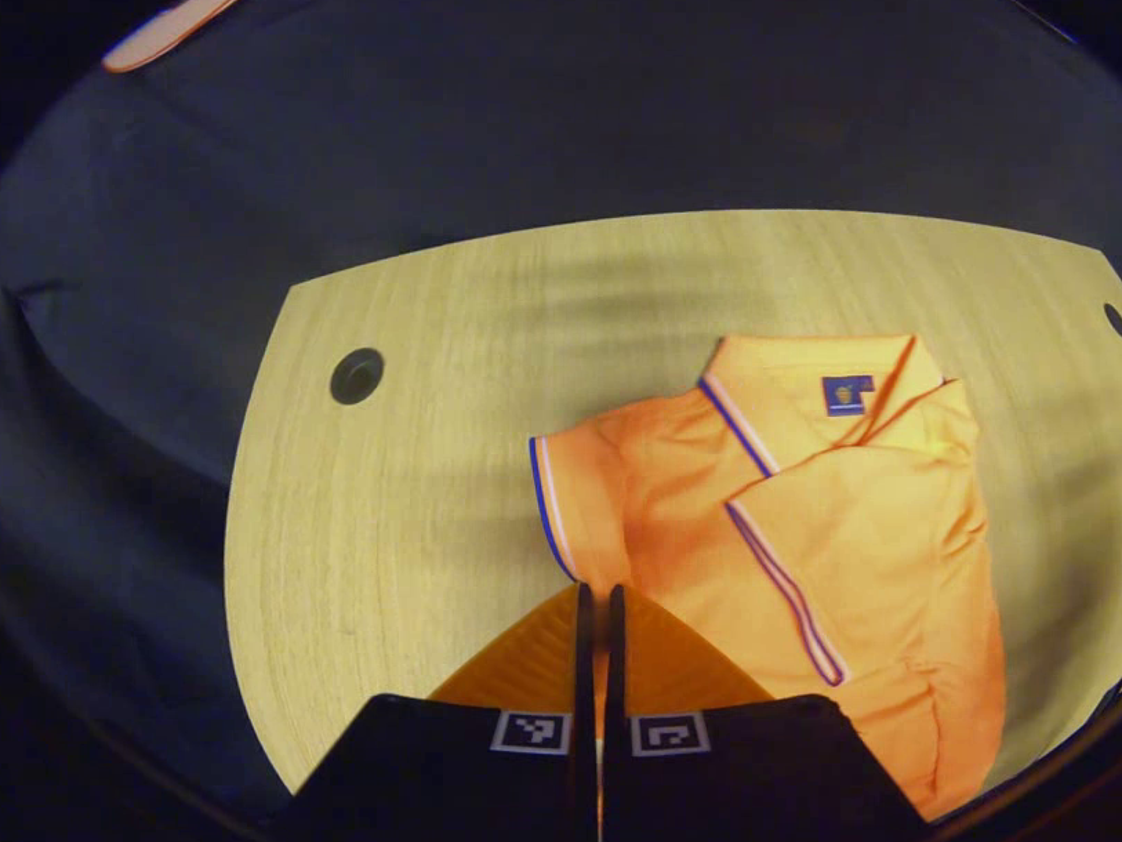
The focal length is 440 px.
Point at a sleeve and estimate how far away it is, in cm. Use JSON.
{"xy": [576, 456], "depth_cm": 16.4}
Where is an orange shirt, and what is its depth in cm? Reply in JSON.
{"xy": [766, 497], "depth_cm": 25.3}
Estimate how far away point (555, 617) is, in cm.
12.0
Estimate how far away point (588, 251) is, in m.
0.376
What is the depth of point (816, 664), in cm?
20.9
